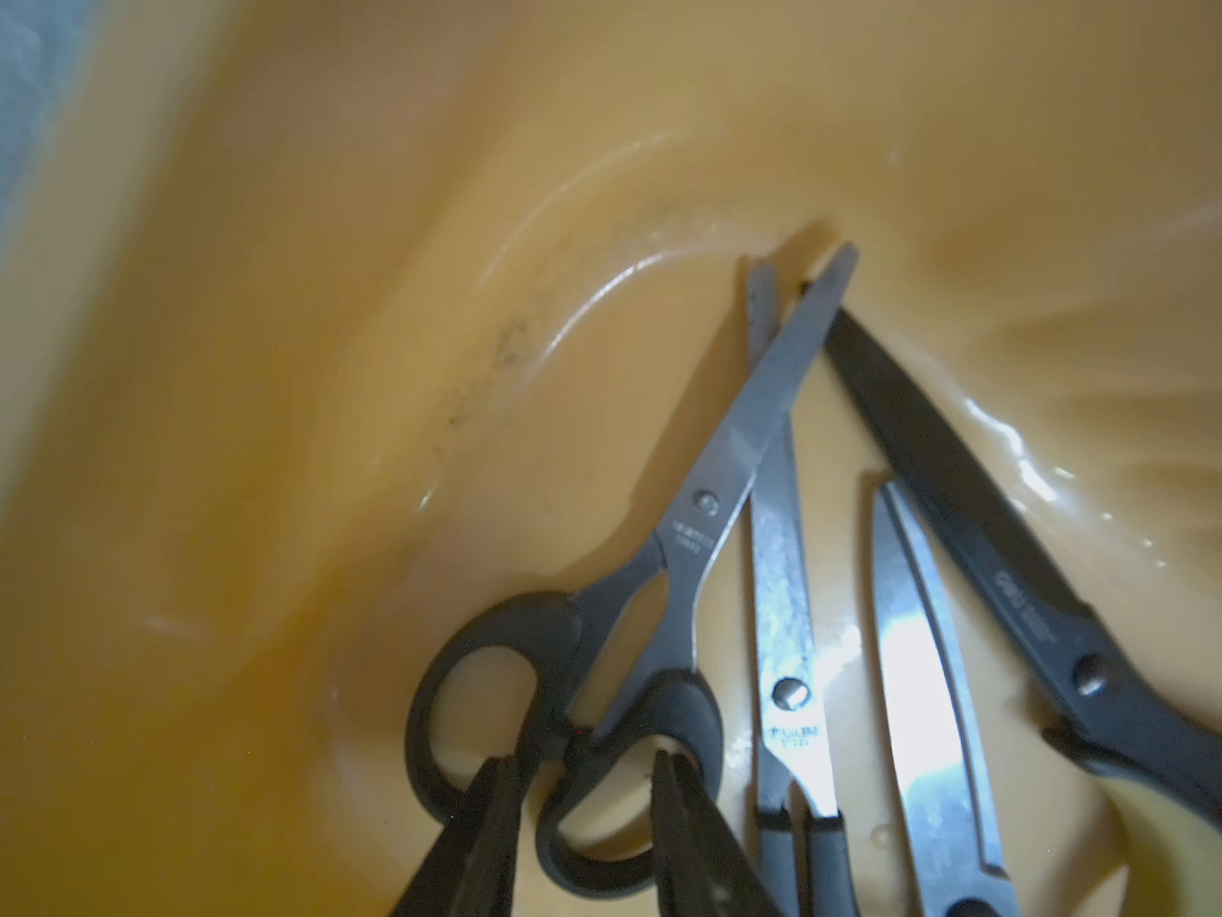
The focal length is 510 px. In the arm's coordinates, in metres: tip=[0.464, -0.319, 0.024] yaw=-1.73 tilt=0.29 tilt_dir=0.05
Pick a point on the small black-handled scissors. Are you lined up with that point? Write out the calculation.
Small black-handled scissors: pixel (555, 628)
Going straight down, the gripper lands at: (598, 737)
Offset right in the image ≈ -0.009 m
Offset up in the image ≈ 0.019 m
Image right, in the arm's axes = (cos(yaw), sin(yaw)) = (cos(-1.73), sin(-1.73)) = (-0.159, -0.987)
Image up, in the arm's axes = (-sin(yaw), cos(yaw)) = (0.987, -0.159)
Move = offset right × image right + offset up × image up = -0.009 × (-0.159, -0.987) + 0.019 × (0.987, -0.159) = (0.020, 0.006) m
Target = tip + move = (0.464, -0.319) + (0.020, 0.006) = (0.484, -0.313) m
Length of the move = √(0.020² + 0.006²) = 0.021 m
Lined up (within 0.02 m)? 0.021 ≥ 0.02, so no
